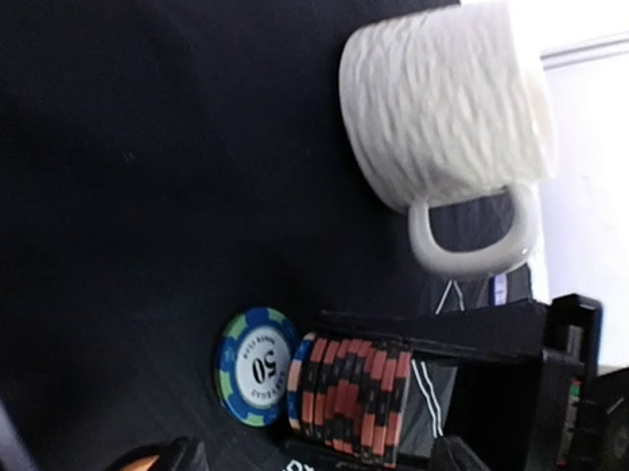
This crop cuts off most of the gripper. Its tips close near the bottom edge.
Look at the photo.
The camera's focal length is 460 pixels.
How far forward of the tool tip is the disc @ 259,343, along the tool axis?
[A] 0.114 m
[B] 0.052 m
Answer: B
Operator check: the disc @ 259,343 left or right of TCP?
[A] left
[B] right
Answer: A
